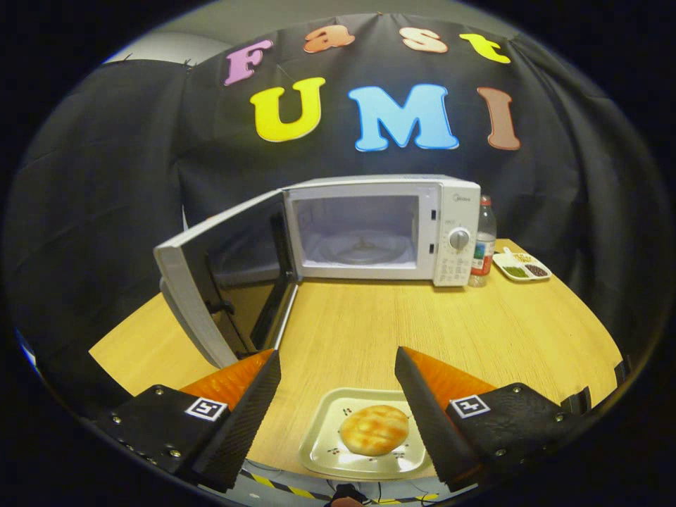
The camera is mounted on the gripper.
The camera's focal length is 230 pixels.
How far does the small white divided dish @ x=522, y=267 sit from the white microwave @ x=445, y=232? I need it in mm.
304 mm
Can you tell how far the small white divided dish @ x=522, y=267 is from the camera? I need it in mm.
462 mm
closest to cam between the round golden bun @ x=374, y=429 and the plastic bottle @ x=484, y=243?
the round golden bun
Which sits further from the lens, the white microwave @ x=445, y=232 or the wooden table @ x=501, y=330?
the white microwave
